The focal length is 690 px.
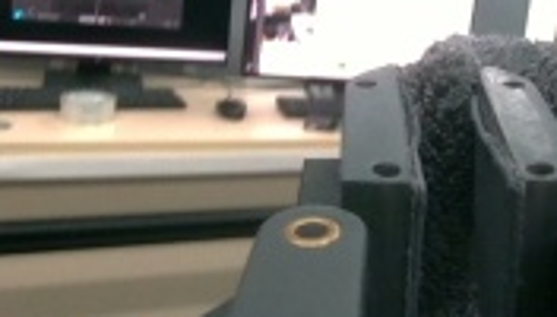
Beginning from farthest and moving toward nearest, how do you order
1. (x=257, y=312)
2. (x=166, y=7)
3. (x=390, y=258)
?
(x=166, y=7), (x=390, y=258), (x=257, y=312)

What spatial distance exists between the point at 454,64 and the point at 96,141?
125.5cm

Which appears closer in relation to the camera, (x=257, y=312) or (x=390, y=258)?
(x=257, y=312)

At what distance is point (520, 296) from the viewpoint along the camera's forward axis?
7.8 cm

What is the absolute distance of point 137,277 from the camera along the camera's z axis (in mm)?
1439

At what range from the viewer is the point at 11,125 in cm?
133.0

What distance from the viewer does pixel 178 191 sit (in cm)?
134.2

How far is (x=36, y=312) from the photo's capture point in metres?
1.387

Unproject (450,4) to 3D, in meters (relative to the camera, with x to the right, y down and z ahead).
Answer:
(0.469, -0.416, 1.795)

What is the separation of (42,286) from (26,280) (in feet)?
0.103

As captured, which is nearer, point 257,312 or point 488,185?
point 257,312

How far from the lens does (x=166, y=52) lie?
1692mm

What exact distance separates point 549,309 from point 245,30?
1.677 meters

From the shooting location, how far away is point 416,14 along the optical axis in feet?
5.858

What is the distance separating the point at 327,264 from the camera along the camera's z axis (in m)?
0.067

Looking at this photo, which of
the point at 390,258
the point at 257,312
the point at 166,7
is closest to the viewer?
the point at 257,312

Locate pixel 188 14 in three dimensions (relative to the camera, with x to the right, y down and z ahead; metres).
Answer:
(-0.214, -0.351, 1.679)

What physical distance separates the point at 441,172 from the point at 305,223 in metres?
0.038

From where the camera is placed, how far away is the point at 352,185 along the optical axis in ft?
0.263

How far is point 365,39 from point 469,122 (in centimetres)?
171.7

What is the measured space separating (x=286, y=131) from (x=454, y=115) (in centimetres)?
138.3

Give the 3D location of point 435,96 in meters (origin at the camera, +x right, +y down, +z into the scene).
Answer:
(0.025, -0.010, 0.108)
